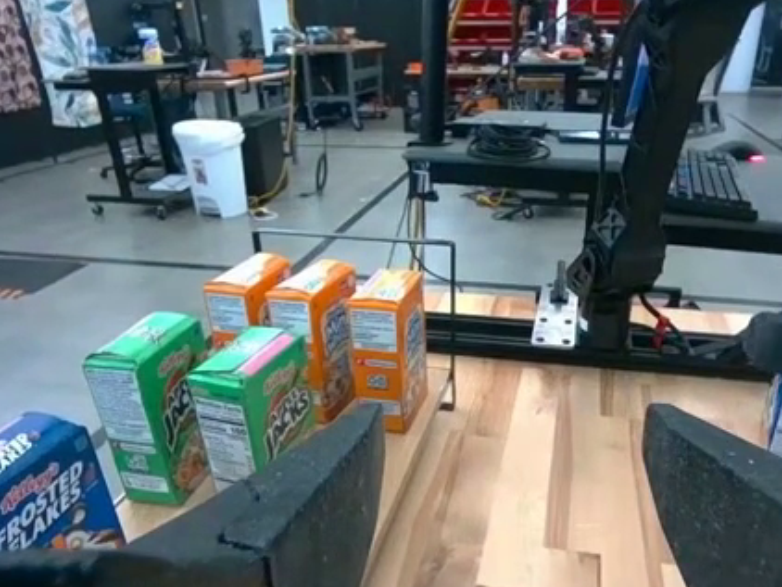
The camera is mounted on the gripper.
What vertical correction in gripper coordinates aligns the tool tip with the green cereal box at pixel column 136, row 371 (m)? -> down by 0.104
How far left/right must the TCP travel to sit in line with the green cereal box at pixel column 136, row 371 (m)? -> left by 0.219
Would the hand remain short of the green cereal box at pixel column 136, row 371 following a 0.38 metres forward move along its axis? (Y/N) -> N
